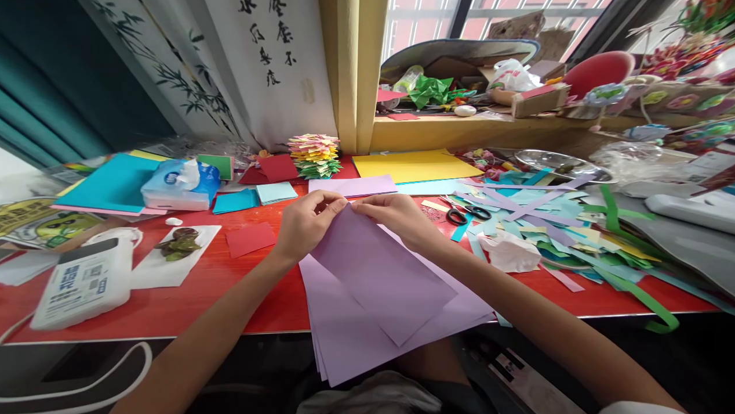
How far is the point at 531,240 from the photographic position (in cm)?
31.9

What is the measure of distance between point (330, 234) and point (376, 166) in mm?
371

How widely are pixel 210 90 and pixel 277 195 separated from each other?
0.364 metres

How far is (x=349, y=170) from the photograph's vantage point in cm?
52.2

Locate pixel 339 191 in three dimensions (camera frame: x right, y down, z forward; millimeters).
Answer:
(-66, -48, 424)

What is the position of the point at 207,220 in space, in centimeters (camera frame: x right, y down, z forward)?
(-32.2, 3.5, 34.6)

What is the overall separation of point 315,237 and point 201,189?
0.322 meters

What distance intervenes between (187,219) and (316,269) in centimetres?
32.2

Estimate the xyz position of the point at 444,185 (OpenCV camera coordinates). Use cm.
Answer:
(18.6, -6.8, 46.3)

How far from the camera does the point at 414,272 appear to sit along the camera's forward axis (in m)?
0.241

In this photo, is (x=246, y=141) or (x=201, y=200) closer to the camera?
(x=201, y=200)

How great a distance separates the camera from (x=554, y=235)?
0.317m

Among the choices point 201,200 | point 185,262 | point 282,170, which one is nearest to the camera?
point 185,262

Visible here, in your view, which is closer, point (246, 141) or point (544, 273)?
point (544, 273)

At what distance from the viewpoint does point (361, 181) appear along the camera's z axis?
0.459m

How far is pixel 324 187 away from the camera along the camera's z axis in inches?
17.18

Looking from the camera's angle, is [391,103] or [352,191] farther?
[391,103]

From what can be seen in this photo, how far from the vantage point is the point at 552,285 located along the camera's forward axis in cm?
26.9

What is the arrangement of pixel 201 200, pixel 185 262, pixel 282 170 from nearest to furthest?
pixel 185 262 → pixel 201 200 → pixel 282 170

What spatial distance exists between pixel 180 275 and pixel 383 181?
1.440ft

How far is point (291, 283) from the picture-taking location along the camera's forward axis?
24.8 cm

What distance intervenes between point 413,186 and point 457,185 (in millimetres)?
106

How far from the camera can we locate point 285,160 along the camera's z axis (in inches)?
17.10
